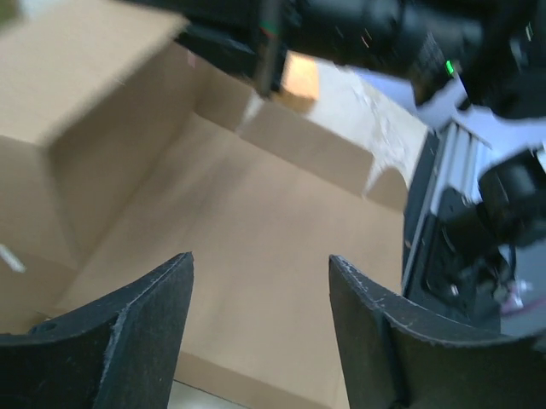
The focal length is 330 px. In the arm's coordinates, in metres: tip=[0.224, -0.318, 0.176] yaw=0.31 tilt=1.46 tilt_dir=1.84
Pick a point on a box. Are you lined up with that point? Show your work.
Box: pixel (262, 202)
Where the gripper would land if lowered vertically: (202, 343)
Error right in the picture ≈ 0.048 m
Error up in the picture ≈ 0.153 m
Picture right, in the arm's axes = (cos(yaw), sin(yaw)) = (cos(0.31), sin(0.31)) = (0.952, 0.305)
Picture up, in the arm's axes = (-sin(yaw), cos(yaw)) = (-0.305, 0.952)
Move = error right * picture right + error up * picture up = 0.048 * (0.952, 0.305) + 0.153 * (-0.305, 0.952) = (-0.001, 0.160) m
Target = tip + move = (0.224, -0.318) + (-0.001, 0.160) = (0.223, -0.158) m
Distance to move = sqrt((-0.001)^2 + 0.160^2) = 0.160 m
Lined up (within 0.02 m)? 0.160 >= 0.02, so no
